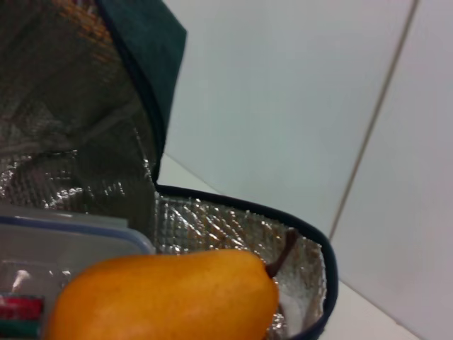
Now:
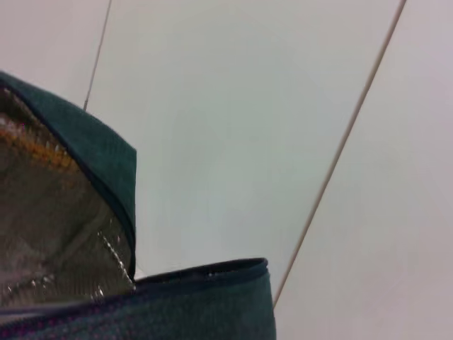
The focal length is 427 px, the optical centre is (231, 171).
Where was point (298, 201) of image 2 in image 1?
[369, 75]
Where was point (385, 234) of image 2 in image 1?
out of view
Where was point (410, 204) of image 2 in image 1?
out of view
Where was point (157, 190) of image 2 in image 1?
[201, 91]
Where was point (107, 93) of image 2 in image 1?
out of view
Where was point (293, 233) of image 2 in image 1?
[364, 115]
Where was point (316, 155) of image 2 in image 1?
[391, 12]
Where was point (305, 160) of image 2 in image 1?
[376, 21]
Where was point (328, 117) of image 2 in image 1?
out of view
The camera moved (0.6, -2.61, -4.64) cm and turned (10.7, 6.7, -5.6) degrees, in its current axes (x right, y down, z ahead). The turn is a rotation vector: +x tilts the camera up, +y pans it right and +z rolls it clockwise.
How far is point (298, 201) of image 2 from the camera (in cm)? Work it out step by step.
Match in image 1: (369, 75)
Lens distortion: small
Without the rotation = (369, 75) rotated by (-10.7, -6.7, 5.6) degrees = (318, 169)
Parallax in y = 169 - 201 = -32 px
Pixels from centre = 169 - 171 = -2 px
Depth = (focal length · move down - pixels from centre · move ahead) / parallax = (427 · (-2.61) - (-2) · (-4.64)) / (-32) = (-1114.47 - 9.28) / (-32) = -1123.75 / (-32) = 35.1 cm
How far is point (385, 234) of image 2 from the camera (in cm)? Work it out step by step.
Match in image 1: out of view, so can't triangulate
Depth ≈ 31.7 cm
